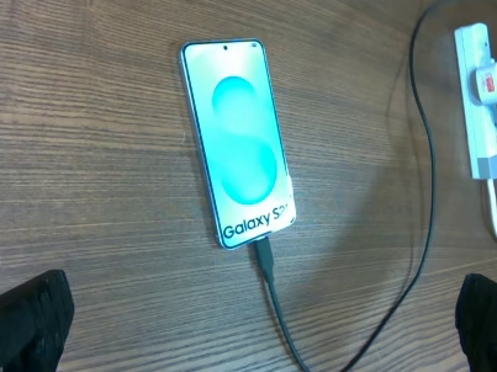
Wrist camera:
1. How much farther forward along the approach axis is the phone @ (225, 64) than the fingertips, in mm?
About 211 millimetres.
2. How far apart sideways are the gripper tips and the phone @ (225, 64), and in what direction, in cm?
3.2 centimetres to the left.
